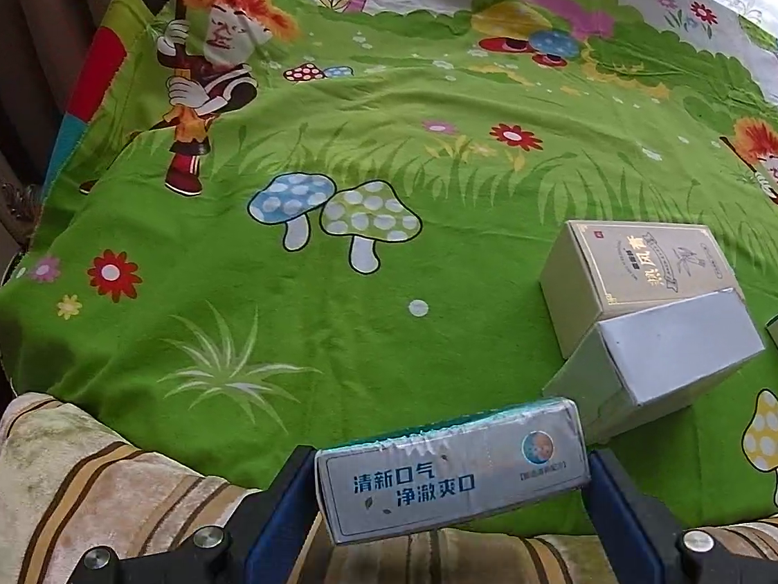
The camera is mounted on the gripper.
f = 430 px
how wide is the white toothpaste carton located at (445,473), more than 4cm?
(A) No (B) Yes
A
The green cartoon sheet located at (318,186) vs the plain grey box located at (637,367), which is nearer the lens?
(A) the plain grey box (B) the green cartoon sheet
A
